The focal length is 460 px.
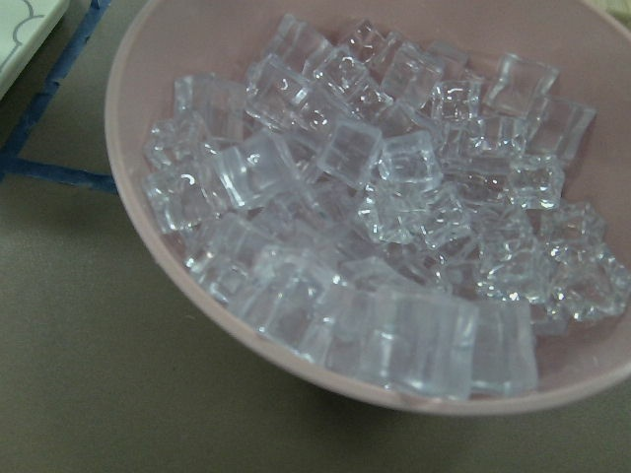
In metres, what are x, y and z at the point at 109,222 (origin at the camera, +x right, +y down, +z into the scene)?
(-0.101, -0.008, 0.225)

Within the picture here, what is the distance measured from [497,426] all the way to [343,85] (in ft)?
0.55

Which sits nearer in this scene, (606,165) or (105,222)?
(606,165)

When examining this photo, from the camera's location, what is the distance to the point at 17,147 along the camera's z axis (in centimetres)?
23.8

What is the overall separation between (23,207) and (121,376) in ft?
0.33

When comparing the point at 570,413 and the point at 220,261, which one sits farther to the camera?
the point at 570,413

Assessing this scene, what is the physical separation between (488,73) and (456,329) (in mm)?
151

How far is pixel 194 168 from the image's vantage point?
0.17 metres

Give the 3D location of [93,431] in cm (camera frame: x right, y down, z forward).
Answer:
(-8.9, 7.6, 18.2)

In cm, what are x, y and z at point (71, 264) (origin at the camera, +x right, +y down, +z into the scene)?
(-11.3, 1.2, 21.3)

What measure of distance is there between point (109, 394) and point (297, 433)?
0.259ft

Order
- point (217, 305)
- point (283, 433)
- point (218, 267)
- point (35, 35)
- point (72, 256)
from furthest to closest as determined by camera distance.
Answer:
1. point (35, 35)
2. point (72, 256)
3. point (283, 433)
4. point (218, 267)
5. point (217, 305)

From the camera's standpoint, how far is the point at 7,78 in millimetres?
251

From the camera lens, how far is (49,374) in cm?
19.0

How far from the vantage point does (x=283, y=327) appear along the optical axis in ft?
0.40

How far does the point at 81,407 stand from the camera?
0.18 m

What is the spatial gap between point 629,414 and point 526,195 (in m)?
0.11

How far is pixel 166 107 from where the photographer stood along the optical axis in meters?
0.18

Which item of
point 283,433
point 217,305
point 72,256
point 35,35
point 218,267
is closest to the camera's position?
point 217,305

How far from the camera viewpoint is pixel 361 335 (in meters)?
0.13

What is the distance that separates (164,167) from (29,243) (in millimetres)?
103

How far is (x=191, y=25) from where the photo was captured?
0.615ft

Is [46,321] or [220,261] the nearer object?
[220,261]
